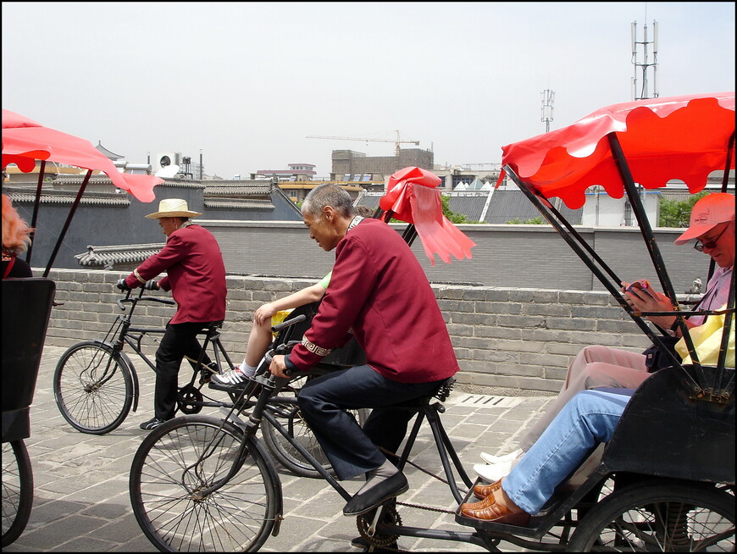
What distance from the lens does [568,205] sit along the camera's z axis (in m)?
4.73

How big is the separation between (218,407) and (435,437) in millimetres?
3339

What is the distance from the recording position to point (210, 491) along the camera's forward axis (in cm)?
382

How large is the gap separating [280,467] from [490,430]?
79.6 inches

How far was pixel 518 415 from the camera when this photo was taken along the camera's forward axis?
708 cm

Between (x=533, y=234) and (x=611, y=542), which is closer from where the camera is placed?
(x=611, y=542)

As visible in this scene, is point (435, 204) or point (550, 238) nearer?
point (435, 204)

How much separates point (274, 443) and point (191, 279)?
162 centimetres

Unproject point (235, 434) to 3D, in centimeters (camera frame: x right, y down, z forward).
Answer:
(-68, 81, 374)

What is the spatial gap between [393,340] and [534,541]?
3.76 ft

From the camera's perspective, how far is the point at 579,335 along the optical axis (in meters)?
7.55

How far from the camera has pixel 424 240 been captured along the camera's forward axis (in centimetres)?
537

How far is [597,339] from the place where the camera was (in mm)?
7480

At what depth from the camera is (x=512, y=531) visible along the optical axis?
3.26m

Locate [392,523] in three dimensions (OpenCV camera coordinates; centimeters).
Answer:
(12, 126, 370)

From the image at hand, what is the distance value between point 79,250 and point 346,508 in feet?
68.9

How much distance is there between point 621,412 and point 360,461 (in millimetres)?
1242

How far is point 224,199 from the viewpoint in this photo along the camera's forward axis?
34500mm

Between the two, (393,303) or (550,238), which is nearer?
(393,303)

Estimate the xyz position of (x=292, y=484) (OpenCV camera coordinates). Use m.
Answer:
(-0.54, 1.49, 5.18)

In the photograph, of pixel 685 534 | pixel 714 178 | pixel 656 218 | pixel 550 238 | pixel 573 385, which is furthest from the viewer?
pixel 656 218

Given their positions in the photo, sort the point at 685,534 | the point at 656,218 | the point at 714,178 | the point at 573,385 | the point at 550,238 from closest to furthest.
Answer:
the point at 685,534 < the point at 573,385 < the point at 714,178 < the point at 550,238 < the point at 656,218

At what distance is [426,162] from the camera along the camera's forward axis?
74000 mm
